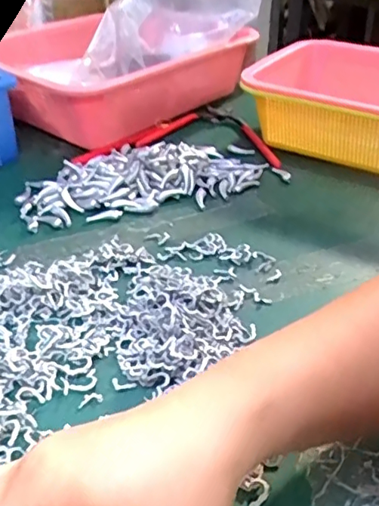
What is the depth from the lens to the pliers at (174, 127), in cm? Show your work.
Edges: (72, 159), (281, 163)
Actual size across the view ≈ 23.1 cm
Size in pixels = √((281 − 72)² + (163 − 159)²) = 209 px
Focal length ≈ 540 px
Depth = focal length × actual size / size in pixels = 540 × 23.1 / 209 = 59.7 cm
